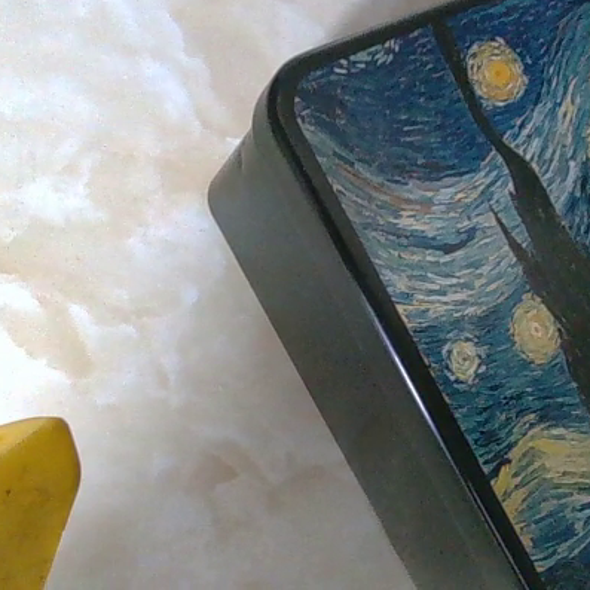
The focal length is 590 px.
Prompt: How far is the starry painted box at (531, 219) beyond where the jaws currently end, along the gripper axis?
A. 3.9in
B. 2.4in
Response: B

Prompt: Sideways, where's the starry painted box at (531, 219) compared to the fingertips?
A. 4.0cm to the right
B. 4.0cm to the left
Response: A

